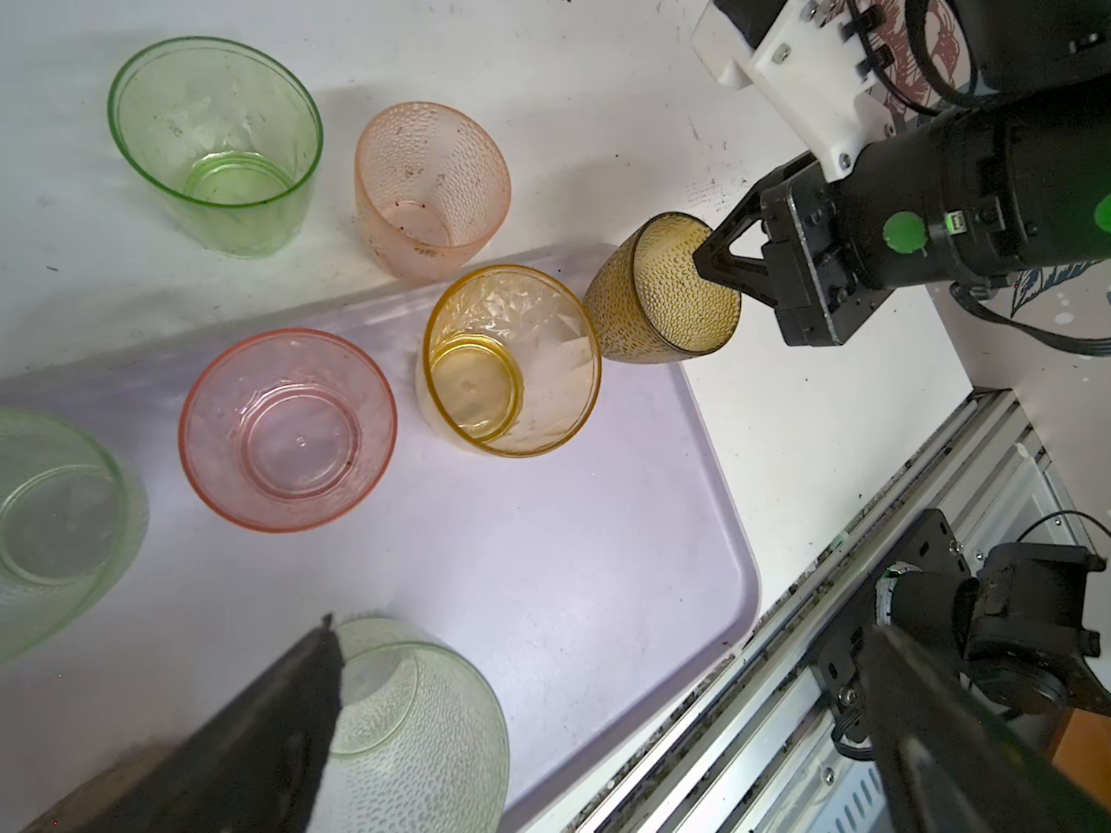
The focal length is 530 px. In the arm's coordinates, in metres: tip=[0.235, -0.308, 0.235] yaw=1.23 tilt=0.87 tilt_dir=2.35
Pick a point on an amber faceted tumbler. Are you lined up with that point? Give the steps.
Amber faceted tumbler: at (509, 363)
Going straight down, the gripper lands at: (400, 568)
Gap right in the image ≈ 0.051 m
Gap up in the image ≈ 0.109 m
Image right, in the arm's axes = (cos(yaw), sin(yaw)) = (cos(1.23), sin(1.23)) = (0.334, 0.942)
Image up, in the arm's axes = (-sin(yaw), cos(yaw)) = (-0.942, 0.334)
Move = gap right * image right + gap up * image up = 0.051 * (0.334, 0.942) + 0.109 * (-0.942, 0.334) = (-0.086, 0.084) m
Target = tip + move = (0.235, -0.308) + (-0.086, 0.084) = (0.149, -0.224) m
Length of the move = sqrt((-0.086)^2 + 0.084^2) = 0.120 m
Lined up (within 0.02 m)? 0.120 >= 0.02, so no
